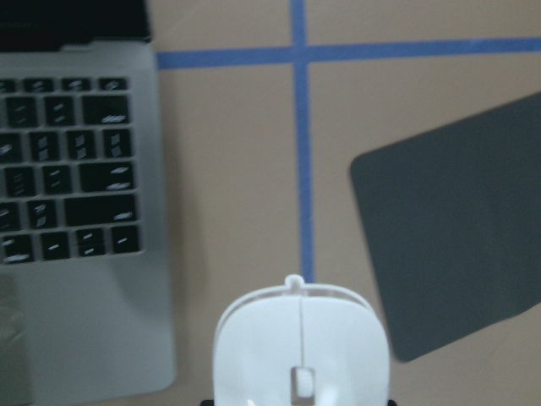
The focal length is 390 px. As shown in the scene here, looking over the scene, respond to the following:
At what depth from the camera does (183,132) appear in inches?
9.38

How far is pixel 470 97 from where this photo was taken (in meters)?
0.274

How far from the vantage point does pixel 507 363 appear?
32.3cm

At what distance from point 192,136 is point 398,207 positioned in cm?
15.0

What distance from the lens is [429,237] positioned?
28.7cm

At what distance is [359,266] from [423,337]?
83 millimetres

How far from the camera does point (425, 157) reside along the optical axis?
10.84 inches

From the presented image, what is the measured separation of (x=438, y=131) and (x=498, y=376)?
21.3cm

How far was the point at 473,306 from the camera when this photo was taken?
1.005 ft

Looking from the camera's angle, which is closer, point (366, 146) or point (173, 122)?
point (173, 122)

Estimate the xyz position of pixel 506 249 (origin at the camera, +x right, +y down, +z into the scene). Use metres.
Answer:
(0.183, 0.034, 0.303)

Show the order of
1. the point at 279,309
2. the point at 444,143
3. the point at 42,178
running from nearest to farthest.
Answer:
the point at 279,309, the point at 42,178, the point at 444,143

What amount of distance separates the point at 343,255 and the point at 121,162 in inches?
6.19

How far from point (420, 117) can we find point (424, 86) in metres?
0.020

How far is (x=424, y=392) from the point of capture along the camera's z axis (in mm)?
310

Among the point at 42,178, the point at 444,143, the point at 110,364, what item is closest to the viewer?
the point at 42,178

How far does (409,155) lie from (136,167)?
18.0cm

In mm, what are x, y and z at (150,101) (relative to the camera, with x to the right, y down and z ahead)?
(-68, -59, 225)

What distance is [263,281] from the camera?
0.266 metres

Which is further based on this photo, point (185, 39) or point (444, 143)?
point (444, 143)

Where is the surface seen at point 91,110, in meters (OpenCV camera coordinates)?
(-0.099, -0.052, 0.218)

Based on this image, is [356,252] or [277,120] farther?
[356,252]

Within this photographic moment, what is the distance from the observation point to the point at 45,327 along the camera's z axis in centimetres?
23.3
